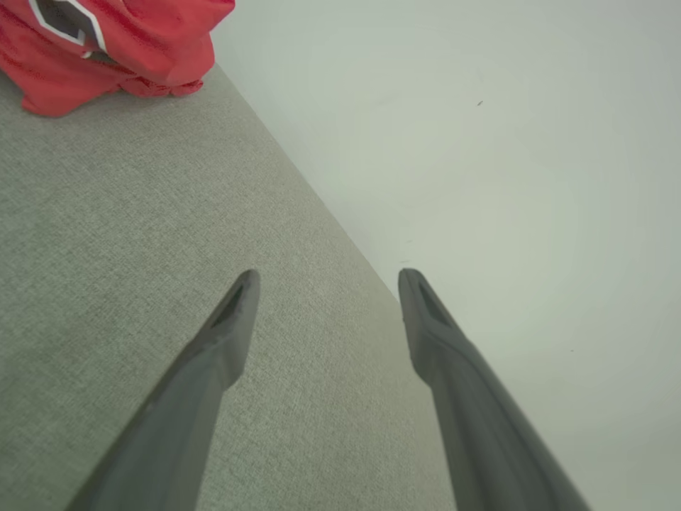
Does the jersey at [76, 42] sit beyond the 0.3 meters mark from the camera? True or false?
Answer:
False
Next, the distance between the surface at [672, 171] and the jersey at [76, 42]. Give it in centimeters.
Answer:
My estimate is 79.3 centimeters.
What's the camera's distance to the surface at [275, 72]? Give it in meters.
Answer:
Depth: 0.548 meters.
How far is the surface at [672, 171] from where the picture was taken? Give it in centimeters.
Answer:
56.7 centimeters, roughly.
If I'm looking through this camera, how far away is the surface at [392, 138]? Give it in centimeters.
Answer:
58.3 centimeters.
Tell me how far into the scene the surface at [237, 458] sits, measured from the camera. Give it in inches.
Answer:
I'd estimate 6.8 inches.
